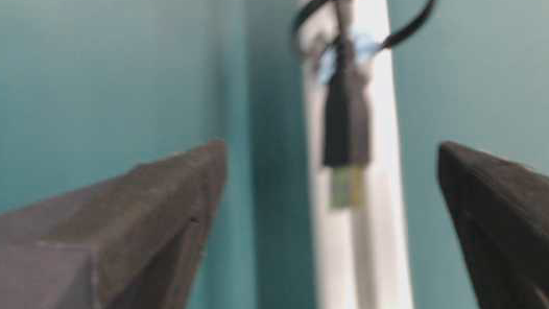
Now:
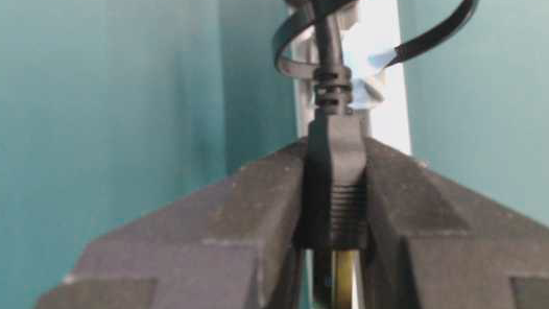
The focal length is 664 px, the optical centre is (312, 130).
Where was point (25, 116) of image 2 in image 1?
[91, 96]
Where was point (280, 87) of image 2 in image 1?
[293, 76]
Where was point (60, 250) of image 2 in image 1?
hidden
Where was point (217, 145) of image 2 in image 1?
[243, 121]
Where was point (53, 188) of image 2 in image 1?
[112, 152]
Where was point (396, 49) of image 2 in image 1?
[383, 40]
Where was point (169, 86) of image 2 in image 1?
[205, 74]
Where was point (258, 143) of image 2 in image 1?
[275, 120]
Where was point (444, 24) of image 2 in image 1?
[418, 18]
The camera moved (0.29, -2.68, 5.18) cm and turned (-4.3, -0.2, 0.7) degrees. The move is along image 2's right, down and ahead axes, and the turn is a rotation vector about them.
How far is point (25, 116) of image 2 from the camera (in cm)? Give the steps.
In image 1: (91, 96)
Lens distortion: small
Corrected for the turn = (91, 96) rotated by (4.3, 0.2, -0.7) degrees = (91, 49)
Shift in y = 49 - 116 = -67 px
Pixels from centre = 49 - 130 = -81 px
Depth = (focal length * move down - pixels from centre * move ahead) / shift = (664 * (-2.68) - (-81) * 5.18) / (-67) = (-1779.52 - (-419.58)) / (-67) = -1359.94 / (-67) = 20.3 cm
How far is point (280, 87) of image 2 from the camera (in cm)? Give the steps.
In image 1: (293, 76)
Lens distortion: small
Corrected for the turn = (293, 76) rotated by (4.3, 0.2, -0.7) degrees = (294, 26)
Shift in y = 26 - 87 = -61 px
Pixels from centre = 26 - 130 = -104 px
Depth = (focal length * move down - pixels from centre * move ahead) / shift = (664 * (-2.68) - (-104) * 5.18) / (-61) = (-1779.52 - (-538.72)) / (-61) = -1240.8 / (-61) = 20.3 cm
